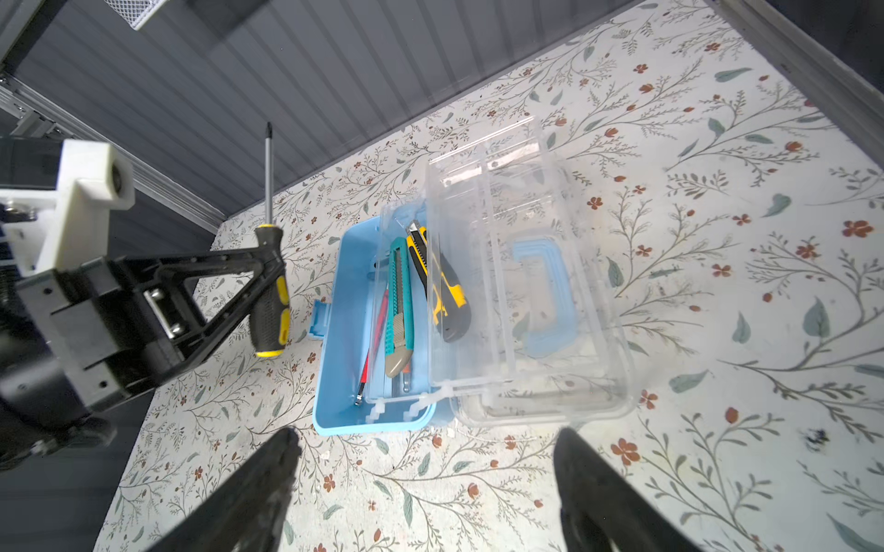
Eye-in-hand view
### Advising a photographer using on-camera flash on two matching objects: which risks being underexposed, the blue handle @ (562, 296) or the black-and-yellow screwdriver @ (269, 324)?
the blue handle

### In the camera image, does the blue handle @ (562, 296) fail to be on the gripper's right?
no

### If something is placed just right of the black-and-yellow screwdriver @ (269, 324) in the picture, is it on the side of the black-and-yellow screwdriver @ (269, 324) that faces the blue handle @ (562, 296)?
yes

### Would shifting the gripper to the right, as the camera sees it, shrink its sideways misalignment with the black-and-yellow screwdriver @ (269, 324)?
no

